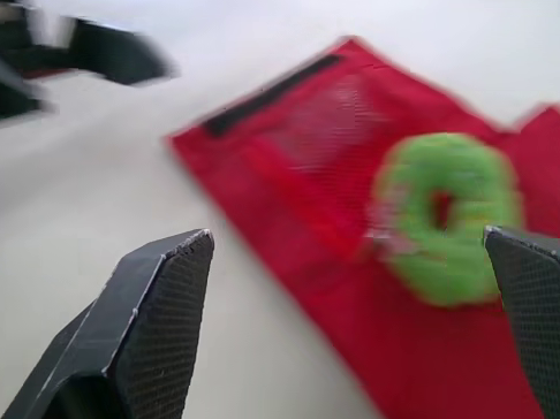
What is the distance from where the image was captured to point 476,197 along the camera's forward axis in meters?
0.186

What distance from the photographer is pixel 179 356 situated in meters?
0.077

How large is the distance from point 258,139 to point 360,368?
0.176 meters

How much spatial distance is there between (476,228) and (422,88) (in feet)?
0.583

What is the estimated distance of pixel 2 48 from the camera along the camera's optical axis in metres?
0.239

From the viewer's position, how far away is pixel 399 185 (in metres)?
0.204

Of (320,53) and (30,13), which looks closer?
(30,13)

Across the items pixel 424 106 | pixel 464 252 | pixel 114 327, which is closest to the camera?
pixel 114 327

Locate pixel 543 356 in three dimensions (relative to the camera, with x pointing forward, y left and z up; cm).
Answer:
(7.6, -4.6, -2.6)

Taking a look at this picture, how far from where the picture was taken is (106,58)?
262 millimetres

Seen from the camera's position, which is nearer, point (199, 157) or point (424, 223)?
point (424, 223)

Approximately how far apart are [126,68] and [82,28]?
32mm

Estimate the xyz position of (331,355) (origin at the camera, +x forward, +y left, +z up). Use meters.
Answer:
(0.218, -0.025, -0.072)

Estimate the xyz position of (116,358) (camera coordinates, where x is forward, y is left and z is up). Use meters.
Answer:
(0.059, 0.021, -0.019)

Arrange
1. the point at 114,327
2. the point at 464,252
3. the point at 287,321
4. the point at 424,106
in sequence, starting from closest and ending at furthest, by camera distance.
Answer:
the point at 114,327 → the point at 464,252 → the point at 287,321 → the point at 424,106

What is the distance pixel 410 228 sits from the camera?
0.193 metres

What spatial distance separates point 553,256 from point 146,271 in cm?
6.8

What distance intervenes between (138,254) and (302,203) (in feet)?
0.644

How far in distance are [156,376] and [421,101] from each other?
0.292 meters

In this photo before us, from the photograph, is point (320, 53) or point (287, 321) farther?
point (320, 53)

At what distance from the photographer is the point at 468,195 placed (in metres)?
0.189

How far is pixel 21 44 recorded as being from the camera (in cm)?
24.4

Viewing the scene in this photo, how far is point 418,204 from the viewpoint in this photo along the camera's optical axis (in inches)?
7.82
